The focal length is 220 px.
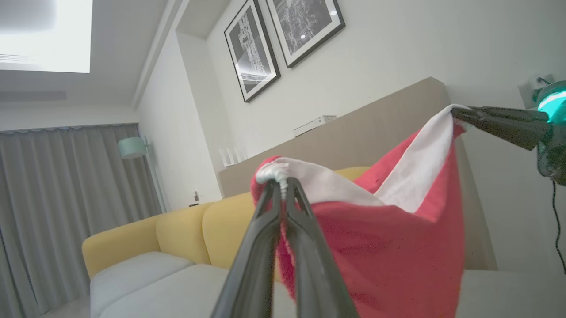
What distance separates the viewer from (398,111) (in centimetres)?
74.7

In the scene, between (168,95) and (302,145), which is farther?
(168,95)

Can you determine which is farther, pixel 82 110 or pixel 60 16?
pixel 82 110

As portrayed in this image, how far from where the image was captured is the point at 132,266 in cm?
162.6

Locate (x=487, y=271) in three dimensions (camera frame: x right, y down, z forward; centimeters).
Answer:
(48.8, 24.6, 48.9)

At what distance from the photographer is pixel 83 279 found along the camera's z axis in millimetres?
2394

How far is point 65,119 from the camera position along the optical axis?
2.587 meters

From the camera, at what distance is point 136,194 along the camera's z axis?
2.978 metres

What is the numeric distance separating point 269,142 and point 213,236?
0.758 m

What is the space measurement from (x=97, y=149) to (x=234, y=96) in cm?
229.7

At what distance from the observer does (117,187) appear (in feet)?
9.336

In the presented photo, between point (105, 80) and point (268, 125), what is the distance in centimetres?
223.6

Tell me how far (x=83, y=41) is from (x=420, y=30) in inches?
103.20

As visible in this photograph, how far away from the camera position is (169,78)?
204.9cm

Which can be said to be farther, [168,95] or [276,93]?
[168,95]

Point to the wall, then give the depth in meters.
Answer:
(398, 52), 0.938 meters

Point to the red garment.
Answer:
(389, 256)

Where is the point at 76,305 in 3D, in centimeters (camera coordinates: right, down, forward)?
(-210.9, 141.0, 207.5)

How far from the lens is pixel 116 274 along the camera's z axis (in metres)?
1.519
